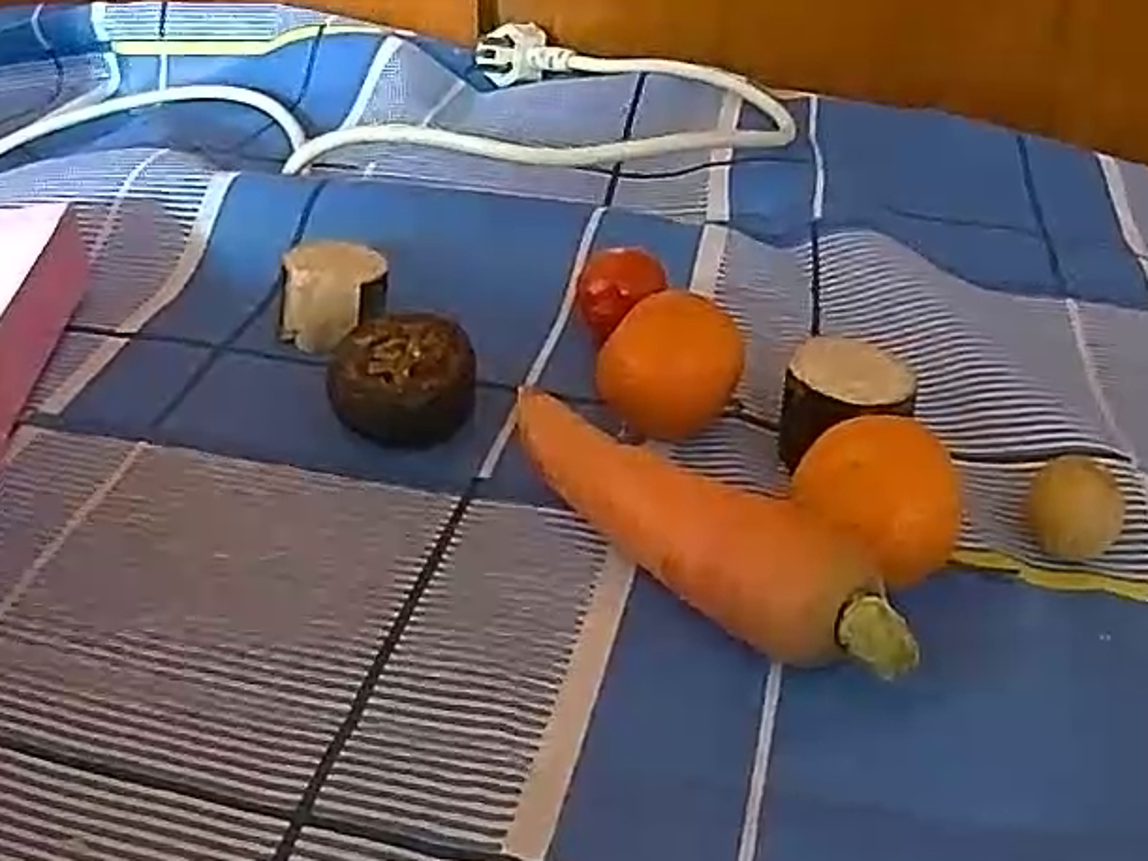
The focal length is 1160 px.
Q1. If x increases rightward in the image, is the image x of the dark round fruit located at [397, 373] minus the image x of the carrot negative or positive?
A1. negative

Q2. If you swept your gaze across the photo from one side edge to the other, which edge, left or right, should you start from to reach the carrot as early as possible?
A2. right

Q3. If you pan a magnifier upward starting at the photo's bottom edge, which of the carrot or the red tomato located at [617, 279] does it pass over first?
A3. the carrot

Q4. After the dark round fruit located at [397, 373] and the red tomato located at [617, 279] trade places, the red tomato located at [617, 279] ends up on which side of where it started in the image, left or right?
A4. left

Q5. In a coordinate system for this image where y increases upward, would the carrot get a lower y value than the dark round fruit located at [397, 373]?
A5. yes

